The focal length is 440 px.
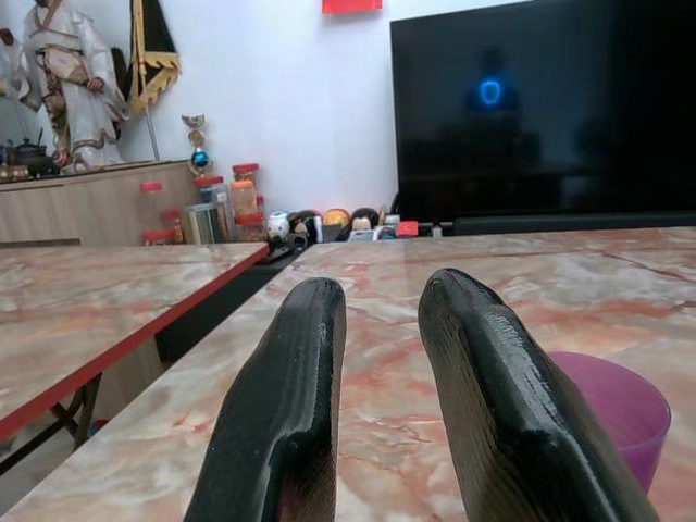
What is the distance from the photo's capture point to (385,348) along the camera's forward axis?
428 millimetres

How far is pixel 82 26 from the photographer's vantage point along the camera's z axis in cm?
150.3

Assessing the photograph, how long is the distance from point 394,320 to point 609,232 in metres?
0.524

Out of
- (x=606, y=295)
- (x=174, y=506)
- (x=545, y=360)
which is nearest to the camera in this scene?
(x=545, y=360)

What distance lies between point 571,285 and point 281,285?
395 millimetres

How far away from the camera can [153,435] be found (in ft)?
1.090

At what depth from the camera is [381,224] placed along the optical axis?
5.254 ft

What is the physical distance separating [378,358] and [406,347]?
31 millimetres

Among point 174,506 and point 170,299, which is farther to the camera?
point 170,299

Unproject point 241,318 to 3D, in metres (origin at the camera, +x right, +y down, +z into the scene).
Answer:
(-0.135, 0.068, 0.548)

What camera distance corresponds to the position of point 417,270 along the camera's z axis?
26.40 inches

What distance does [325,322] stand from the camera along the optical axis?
7.8 cm

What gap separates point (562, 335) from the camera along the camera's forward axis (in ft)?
1.376

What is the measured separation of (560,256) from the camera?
26.20 inches

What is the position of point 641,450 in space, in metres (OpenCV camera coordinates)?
(0.111, 0.072, 0.169)

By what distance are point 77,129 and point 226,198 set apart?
1.796 feet

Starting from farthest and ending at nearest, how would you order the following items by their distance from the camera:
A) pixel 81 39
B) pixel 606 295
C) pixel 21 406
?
pixel 81 39 > pixel 606 295 > pixel 21 406

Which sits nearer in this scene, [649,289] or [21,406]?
[21,406]

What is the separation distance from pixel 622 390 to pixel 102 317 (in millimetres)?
605

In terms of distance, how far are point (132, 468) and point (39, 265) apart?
2.728 feet

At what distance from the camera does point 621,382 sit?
208 mm

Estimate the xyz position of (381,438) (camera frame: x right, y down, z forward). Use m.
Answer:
(0.020, 0.120, 0.303)

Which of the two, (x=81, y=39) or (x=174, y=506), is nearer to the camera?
(x=174, y=506)
